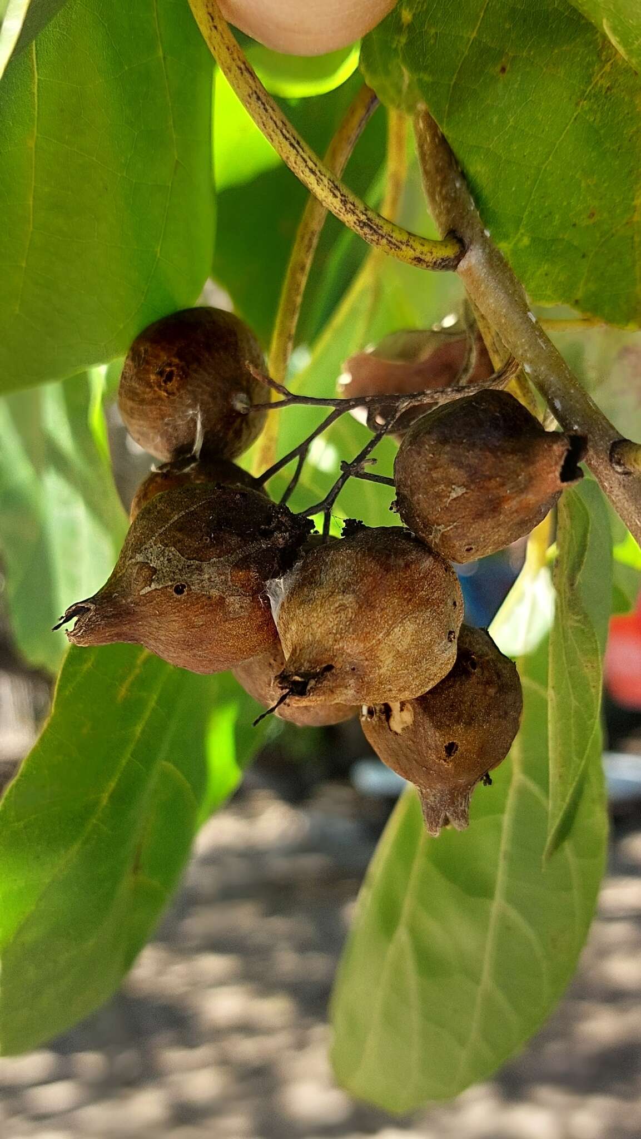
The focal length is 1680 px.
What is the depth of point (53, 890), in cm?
21.8
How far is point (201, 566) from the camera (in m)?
0.17
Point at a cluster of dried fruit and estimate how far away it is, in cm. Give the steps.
Location: (317, 587)
Edges: (121, 409), (517, 696)
Apparent size = √((517 − 121)² + (696 − 409)²) = 489 px
True size ≈ 5.1 cm
Depth = focal length × true size ÷ apparent size = 1680 × 5.1 ÷ 489 = 17.5 cm
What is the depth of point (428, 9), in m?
0.18
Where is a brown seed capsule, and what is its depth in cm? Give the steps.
Location: (196, 579)
Edges: (73, 643), (294, 515)
Apparent size = √((294 − 73)² + (643 − 515)²) = 255 px
True size ≈ 2.7 cm
Depth = focal length × true size ÷ apparent size = 1680 × 2.7 ÷ 255 = 17.8 cm
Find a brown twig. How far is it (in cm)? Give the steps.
Location: (377, 399)
Edges: (252, 406), (511, 378)
Apparent size = √((511 − 252)² + (406 − 378)²) = 261 px
True size ≈ 2.7 cm
Depth = focal length × true size ÷ apparent size = 1680 × 2.7 ÷ 261 = 17.4 cm
